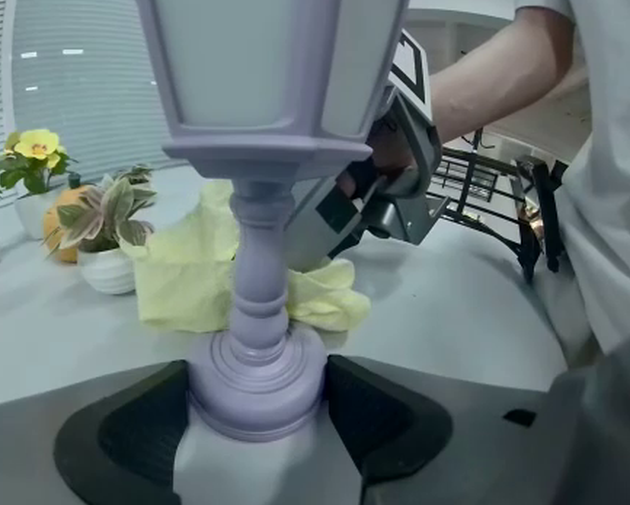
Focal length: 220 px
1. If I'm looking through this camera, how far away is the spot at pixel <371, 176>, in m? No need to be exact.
About 0.13 m.
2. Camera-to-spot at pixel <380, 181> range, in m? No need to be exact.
About 0.14 m.
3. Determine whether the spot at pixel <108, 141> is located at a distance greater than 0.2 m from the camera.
Yep.
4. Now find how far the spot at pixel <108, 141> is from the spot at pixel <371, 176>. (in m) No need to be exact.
About 0.84 m.
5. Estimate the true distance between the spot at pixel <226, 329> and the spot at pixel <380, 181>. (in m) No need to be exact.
About 0.13 m.
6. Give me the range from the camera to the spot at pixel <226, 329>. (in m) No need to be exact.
About 0.10 m.
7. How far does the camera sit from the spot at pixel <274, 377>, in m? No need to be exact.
About 0.09 m.
